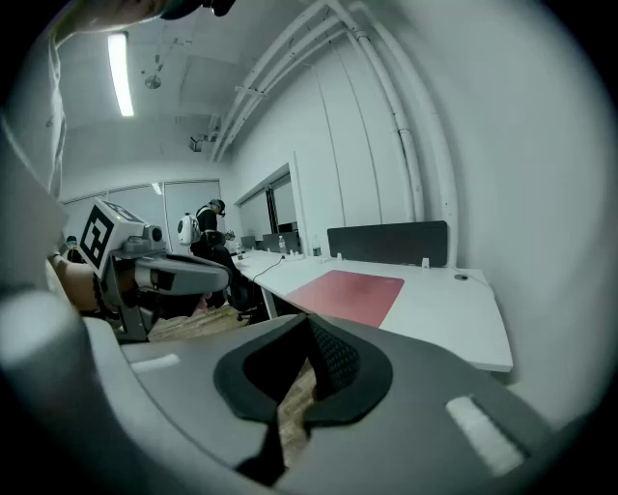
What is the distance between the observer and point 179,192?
7.215 feet

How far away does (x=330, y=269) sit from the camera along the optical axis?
3.099 feet

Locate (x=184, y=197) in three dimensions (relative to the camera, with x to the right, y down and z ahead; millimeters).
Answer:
(-2429, -905, 2281)

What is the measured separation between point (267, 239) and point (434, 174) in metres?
1.838

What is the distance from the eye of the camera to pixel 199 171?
2.407 m

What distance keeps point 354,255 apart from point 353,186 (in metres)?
0.513

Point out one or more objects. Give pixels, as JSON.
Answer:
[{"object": "strip light", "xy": [119, 72]}]

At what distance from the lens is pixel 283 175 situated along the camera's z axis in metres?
1.793

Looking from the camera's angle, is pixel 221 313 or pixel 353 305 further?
pixel 221 313

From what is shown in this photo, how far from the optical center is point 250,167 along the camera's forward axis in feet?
6.932

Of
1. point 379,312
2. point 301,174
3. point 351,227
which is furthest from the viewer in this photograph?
point 301,174

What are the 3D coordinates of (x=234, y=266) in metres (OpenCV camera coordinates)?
(-0.667, 0.199, 1.209)

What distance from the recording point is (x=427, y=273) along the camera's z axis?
24.18 inches

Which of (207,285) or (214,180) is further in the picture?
(214,180)

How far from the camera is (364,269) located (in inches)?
33.29

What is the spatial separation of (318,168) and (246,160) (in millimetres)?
1672

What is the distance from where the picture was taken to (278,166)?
1.594 meters

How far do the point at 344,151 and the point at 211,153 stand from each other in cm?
279.8
